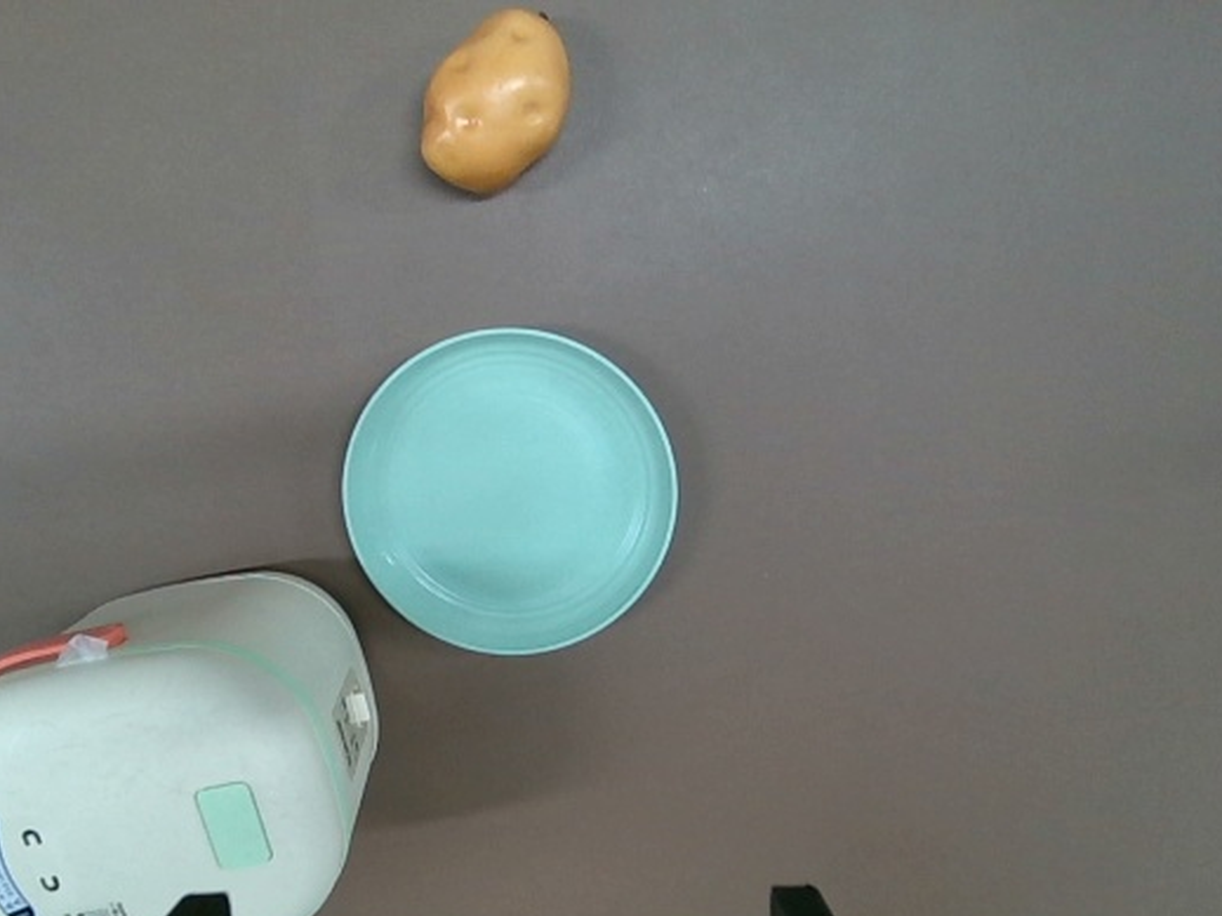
1. If the potato were pushed toward the right edge of the photo, would it get horizontally farther from the button seen at (231,813)?
yes
2. Suppose a light puff of air blows the button seen at (231,813) slightly toward the camera's left. Do the button seen at (231,813) and the potato end up closer together or further apart?
further apart
